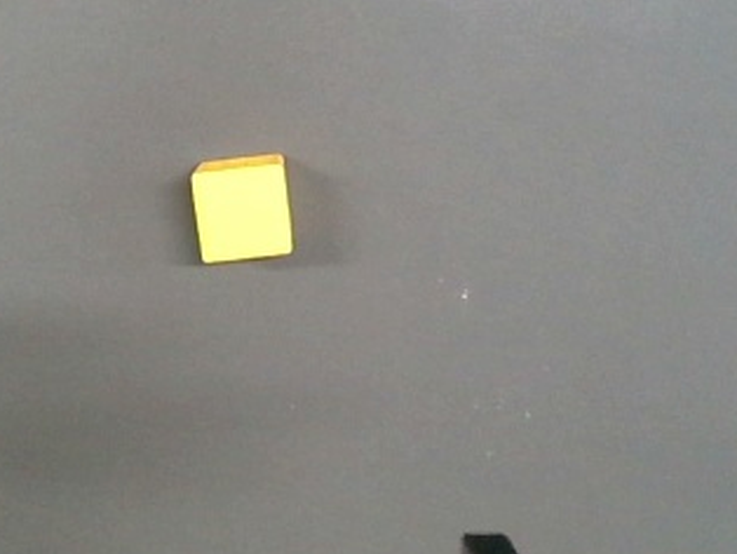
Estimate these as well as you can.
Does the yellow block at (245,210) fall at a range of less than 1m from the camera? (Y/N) Y
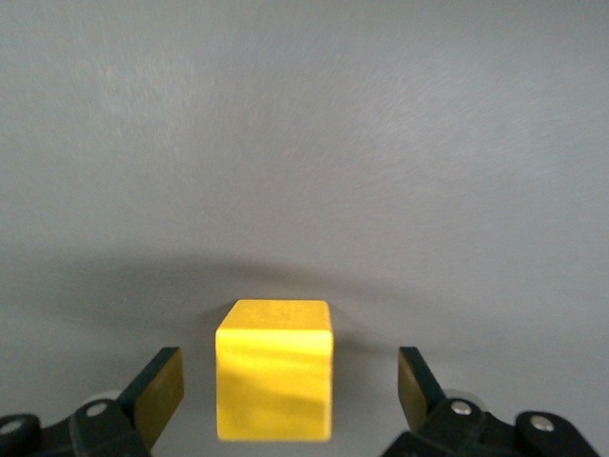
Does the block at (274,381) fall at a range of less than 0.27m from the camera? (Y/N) Y
